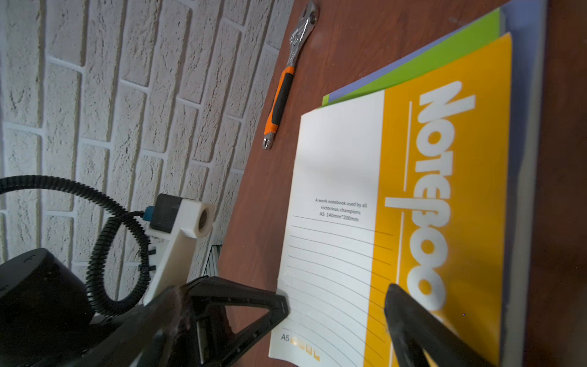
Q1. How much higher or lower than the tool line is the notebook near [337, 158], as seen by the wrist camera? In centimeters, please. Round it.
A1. 2 cm up.

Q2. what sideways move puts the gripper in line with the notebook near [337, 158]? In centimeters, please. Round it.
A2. Best guess: 4 cm right.

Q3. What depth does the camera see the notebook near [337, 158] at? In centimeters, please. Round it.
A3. 18 cm from the camera.

